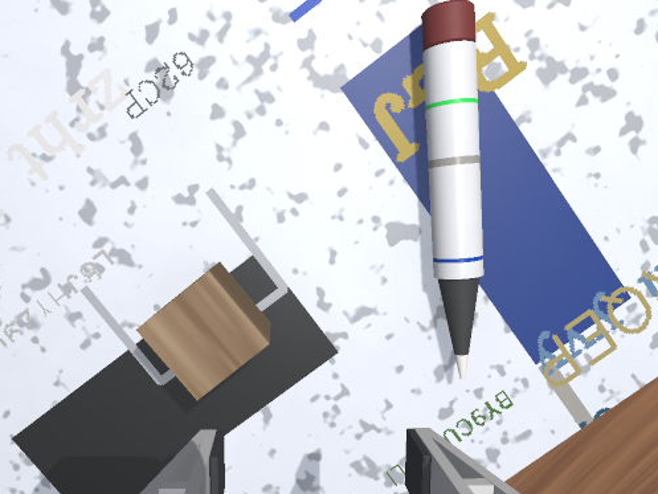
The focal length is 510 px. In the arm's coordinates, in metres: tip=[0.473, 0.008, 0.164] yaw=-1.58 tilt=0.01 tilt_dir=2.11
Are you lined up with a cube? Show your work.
Cube: pixel (207, 331)
Spot straight below the gripper: (300, 361)
Gap right in the image ≈ -0.033 m
Gap up in the image ≈ 0.020 m
Image right, in the arm's axes = (cos(yaw), sin(yaw)) = (cos(-1.58), sin(-1.58)) = (-0.009, -1.000)
Image up, in the arm's axes = (-sin(yaw), cos(yaw)) = (1.000, -0.009)
Move = gap right × image right + gap up × image up = -0.033 × (-0.009, -1.000) + 0.020 × (1.000, -0.009) = (0.020, 0.033) m
Target = tip + move = (0.473, 0.008) + (0.020, 0.033) = (0.493, 0.041) m
Length of the move = √(0.020² + 0.033²) = 0.039 m
Lined up (within 0.02 m)? 0.039 ≥ 0.02, so no
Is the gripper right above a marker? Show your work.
Marker: pixel (454, 163)
Spot straight below the gripper: (300, 361)
Gap right in the image ≈ 0.054 m
Gap up in the image ≈ 0.078 m
Image right, in the arm's axes = (cos(yaw), sin(yaw)) = (cos(-1.58), sin(-1.58)) = (-0.009, -1.000)
Image up, in the arm's axes = (-sin(yaw), cos(yaw)) = (1.000, -0.009)
Move = gap right × image right + gap up × image up = 0.054 × (-0.009, -1.000) + 0.078 × (1.000, -0.009) = (0.078, -0.055) m
Target = tip + move = (0.473, 0.008) + (0.078, -0.055) = (0.551, -0.047) m
Length of the move = √(0.078² + (-0.055)²) = 0.095 m
Lined up (within 0.02 m)? 0.095 ≥ 0.02, so no
